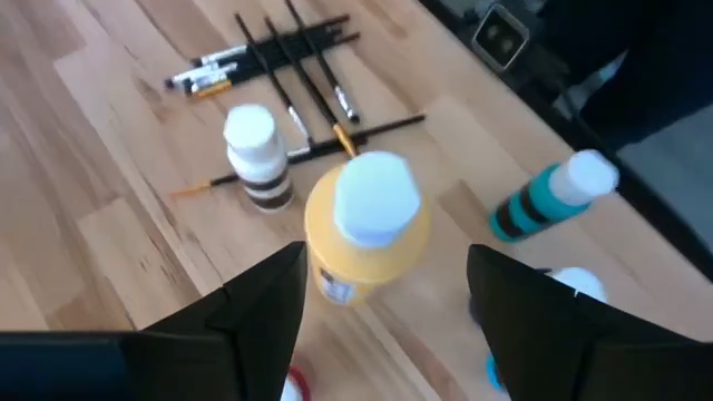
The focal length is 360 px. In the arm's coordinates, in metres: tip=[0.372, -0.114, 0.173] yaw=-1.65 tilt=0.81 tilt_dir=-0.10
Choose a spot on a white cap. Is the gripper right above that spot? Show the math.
White cap: pixel (377, 196)
Spot straight below the gripper: (385, 287)
Error right in the image ≈ -0.005 m
Error up in the image ≈ 0.021 m
Image right, in the arm's axes = (cos(yaw), sin(yaw)) = (cos(-1.65), sin(-1.65)) = (-0.079, -0.997)
Image up, in the arm's axes = (-sin(yaw), cos(yaw)) = (0.997, -0.079)
Move = error right × image right + error up × image up = -0.005 × (-0.079, -0.997) + 0.021 × (0.997, -0.079) = (0.021, 0.003) m
New position = tip + move = (0.372, -0.114) + (0.021, 0.003) = (0.393, -0.111) m
Length of the move = √(0.021² + 0.003²) = 0.021 m
Lined up (within 0.02 m)? 0.021 ≥ 0.02, so no
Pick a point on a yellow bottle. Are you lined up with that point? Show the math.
Yellow bottle: pixel (368, 216)
Spot straight below the gripper: (385, 287)
Error right in the image ≈ -0.007 m
Error up in the image ≈ 0.014 m
Image right, in the arm's axes = (cos(yaw), sin(yaw)) = (cos(-1.65), sin(-1.65)) = (-0.079, -0.997)
Image up, in the arm's axes = (-sin(yaw), cos(yaw)) = (0.997, -0.079)
Move = error right × image right + error up × image up = -0.007 × (-0.079, -0.997) + 0.014 × (0.997, -0.079) = (0.015, 0.006) m
New position = tip + move = (0.372, -0.114) + (0.015, 0.006) = (0.387, -0.108) m
Length of the move = √(0.015² + 0.006²) = 0.016 m
Lined up (within 0.02 m)? 0.016 < 0.02, so yes
